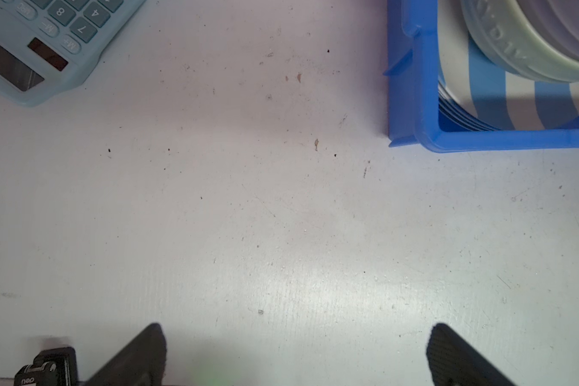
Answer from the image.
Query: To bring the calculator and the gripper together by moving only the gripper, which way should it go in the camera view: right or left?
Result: left
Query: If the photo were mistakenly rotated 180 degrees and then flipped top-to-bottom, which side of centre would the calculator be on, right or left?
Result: right
